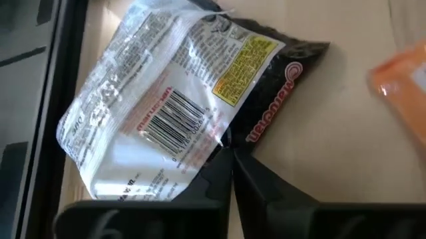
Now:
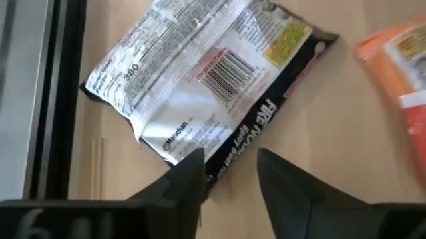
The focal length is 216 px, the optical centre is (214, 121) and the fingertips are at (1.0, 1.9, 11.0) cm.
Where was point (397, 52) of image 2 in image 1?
out of view
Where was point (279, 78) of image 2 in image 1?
[237, 119]
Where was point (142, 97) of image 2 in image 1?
[85, 153]
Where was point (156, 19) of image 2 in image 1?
[101, 64]
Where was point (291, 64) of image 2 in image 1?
[250, 99]
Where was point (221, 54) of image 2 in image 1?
[165, 96]
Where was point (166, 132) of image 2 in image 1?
[115, 190]
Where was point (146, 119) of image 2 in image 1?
[90, 176]
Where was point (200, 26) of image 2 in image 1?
[138, 66]
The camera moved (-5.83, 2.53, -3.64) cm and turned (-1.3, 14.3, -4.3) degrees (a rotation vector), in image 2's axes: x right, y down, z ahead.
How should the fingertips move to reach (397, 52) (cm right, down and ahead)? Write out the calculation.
Same point in image 1: out of view, so can't triangulate
Depth ≈ 13.0 cm
Right of the camera ≈ 11.2 cm
Down from the camera ≈ -4.3 cm
Offset = (right, down, depth) - fingertips = (11.2, -4.3, 13.0) - (1.0, 1.9, 11.0) = (10.2, -6.2, 2.0) cm
Between the fingers? no
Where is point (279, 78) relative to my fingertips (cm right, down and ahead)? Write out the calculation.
Same point in image 1: (237, 119)
Lens distortion: small
With the camera's turn undone = (237, 119) rotated by (1.3, -14.3, 4.3) degrees = (183, 114)
Parallax in x = 183 - 279 = -96 px
Pixels from centre = 183 - 214 = -31 px
Depth = (focal length × move right - pixels from centre × move ahead) / parallax = (216 × (-5.83) - (-31) × (-3.64)) / (-96) = (-1259.28 - 112.84) / (-96) = -1372.12 / (-96) = 14.3 cm
Right of the camera = (x - centre x) × depth / focal length = (279 - 214) × 14.3 / 216 = 4.3 cm
Down from the camera = (y - centre y) × depth / focal length = (78 - 121) × 14.3 / 216 = -2.8 cm
Offset = (right, down, depth) - fingertips = (4.3, -2.8, 14.3) - (1.0, 1.9, 11.0) = (3.3, -4.7, 3.3) cm
Between the fingers? no
